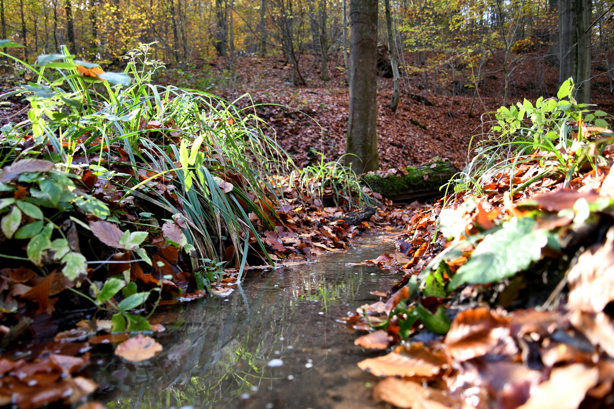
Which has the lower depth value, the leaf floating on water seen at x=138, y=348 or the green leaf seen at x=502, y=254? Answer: the green leaf
